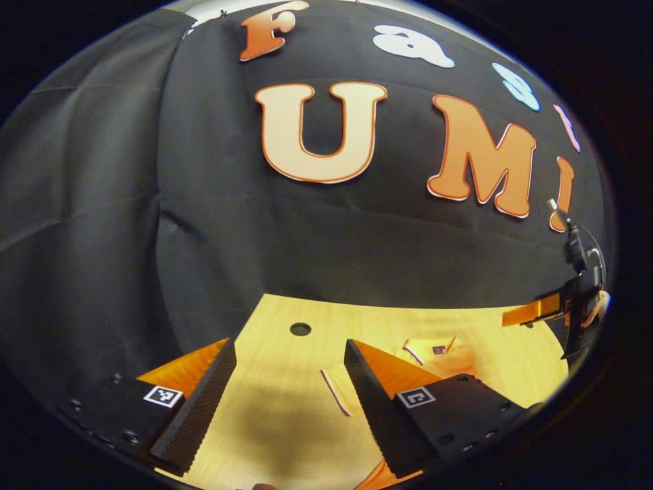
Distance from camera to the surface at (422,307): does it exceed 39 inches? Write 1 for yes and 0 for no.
0
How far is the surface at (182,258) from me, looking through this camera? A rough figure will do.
I'd estimate 21 inches.
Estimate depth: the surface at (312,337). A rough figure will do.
Roughly 21 inches from the viewpoint.
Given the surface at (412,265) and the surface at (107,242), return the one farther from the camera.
It would be the surface at (412,265).
